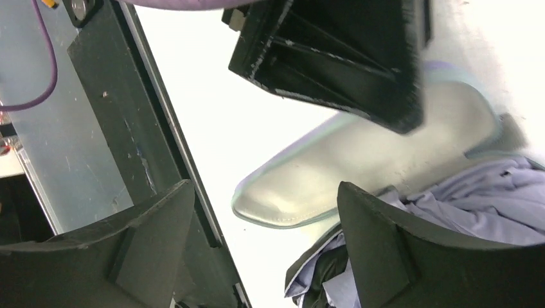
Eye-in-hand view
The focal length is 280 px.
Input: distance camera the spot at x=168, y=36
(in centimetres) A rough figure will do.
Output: I'd estimate 28 centimetres.
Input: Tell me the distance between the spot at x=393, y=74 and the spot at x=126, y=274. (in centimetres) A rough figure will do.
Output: ~11 centimetres
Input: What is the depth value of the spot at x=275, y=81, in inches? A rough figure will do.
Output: Somewhere near 4 inches.
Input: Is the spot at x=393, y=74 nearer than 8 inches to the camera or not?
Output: Yes.
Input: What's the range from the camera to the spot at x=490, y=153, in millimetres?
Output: Depth: 167 millimetres.
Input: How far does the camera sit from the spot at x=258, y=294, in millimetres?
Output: 327 millimetres or so.
